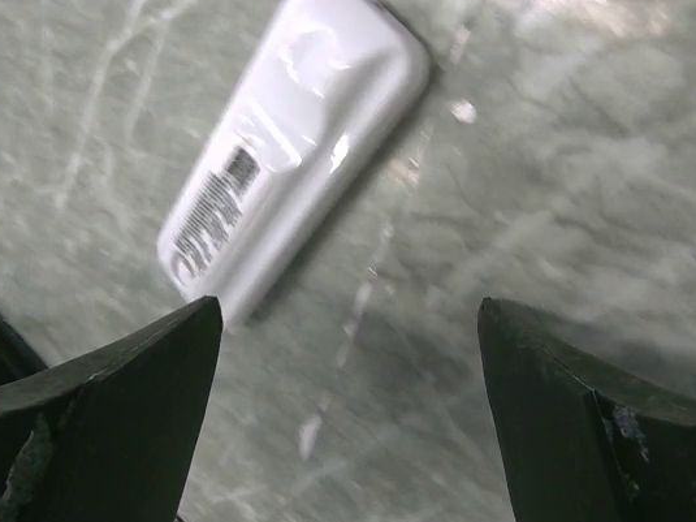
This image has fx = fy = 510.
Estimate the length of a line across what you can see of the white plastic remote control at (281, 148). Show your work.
Real span ≈ 4.7 cm
Edge pixels: (227, 106), (339, 193)
Span in pixels = √((339 - 227)² + (193 - 106)²) = 142 px
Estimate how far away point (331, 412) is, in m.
0.196
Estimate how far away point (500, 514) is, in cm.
16.3
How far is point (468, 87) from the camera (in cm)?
14.2
